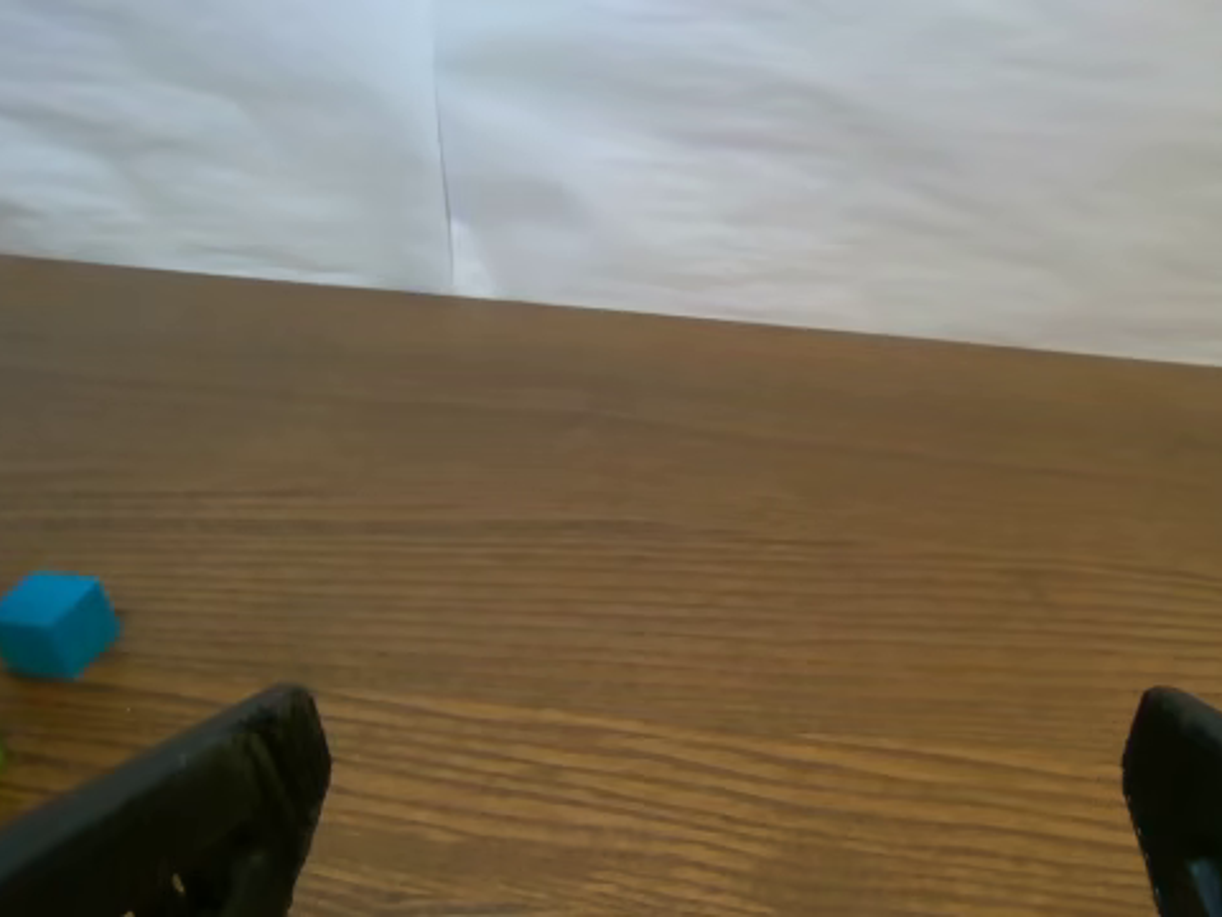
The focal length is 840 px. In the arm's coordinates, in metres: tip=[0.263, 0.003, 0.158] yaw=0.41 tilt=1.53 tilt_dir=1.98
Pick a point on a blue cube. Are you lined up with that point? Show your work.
Blue cube: at (47, 625)
Going straight down, the gripper lands: below the image
Error right in the image ~ -0.236 m
Error up in the image ~ 0.149 m
Image right, in the arm's axes = (cos(yaw), sin(yaw)) = (cos(0.41), sin(0.41)) = (0.917, 0.399)
Image up, in the arm's axes = (-sin(yaw), cos(yaw)) = (-0.399, 0.917)
Move = error right * image right + error up * image up = -0.236 * (0.917, 0.399) + 0.149 * (-0.399, 0.917) = (-0.276, 0.042) m
New position = tip + move = (0.263, 0.003) + (-0.276, 0.042) = (-0.013, 0.045) m
Distance to move = sqrt((-0.276)**2 + 0.042**2) = 0.279 m
Lined up (within 0.02 m)? 0.279 >= 0.02, so no
